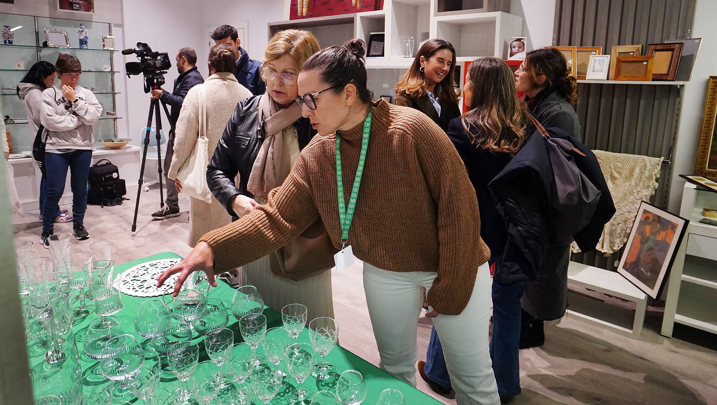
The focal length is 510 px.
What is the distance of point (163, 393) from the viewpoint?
1.18 meters

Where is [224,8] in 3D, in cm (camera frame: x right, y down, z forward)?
(-191, -276, 723)

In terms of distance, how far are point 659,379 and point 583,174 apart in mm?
1312

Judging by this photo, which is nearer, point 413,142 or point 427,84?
point 413,142

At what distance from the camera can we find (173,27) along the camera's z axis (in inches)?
288

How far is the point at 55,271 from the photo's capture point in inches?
65.2

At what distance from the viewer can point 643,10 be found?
10.8ft

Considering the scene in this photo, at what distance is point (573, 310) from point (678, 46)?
1.79m

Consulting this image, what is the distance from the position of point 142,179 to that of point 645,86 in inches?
169

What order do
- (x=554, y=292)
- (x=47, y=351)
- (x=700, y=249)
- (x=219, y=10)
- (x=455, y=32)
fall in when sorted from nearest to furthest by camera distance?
(x=47, y=351) < (x=554, y=292) < (x=700, y=249) < (x=455, y=32) < (x=219, y=10)

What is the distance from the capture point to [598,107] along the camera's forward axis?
3.58m

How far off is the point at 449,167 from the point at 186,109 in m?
1.90

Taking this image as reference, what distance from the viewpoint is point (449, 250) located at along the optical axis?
58.6 inches

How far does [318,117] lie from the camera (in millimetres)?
1456

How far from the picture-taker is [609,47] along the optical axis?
3.45 metres

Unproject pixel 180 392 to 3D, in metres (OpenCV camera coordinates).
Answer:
(-0.40, 0.43, 1.15)

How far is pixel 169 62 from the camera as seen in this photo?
14.8 feet

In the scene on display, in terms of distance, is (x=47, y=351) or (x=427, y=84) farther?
(x=427, y=84)

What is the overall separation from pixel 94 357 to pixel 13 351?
3.61 feet

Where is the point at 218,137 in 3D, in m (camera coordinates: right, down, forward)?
(-0.83, -0.38, 2.99)

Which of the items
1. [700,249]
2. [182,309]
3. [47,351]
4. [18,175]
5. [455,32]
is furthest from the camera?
[18,175]

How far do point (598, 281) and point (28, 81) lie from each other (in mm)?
5127

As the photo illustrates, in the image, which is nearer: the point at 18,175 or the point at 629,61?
the point at 629,61
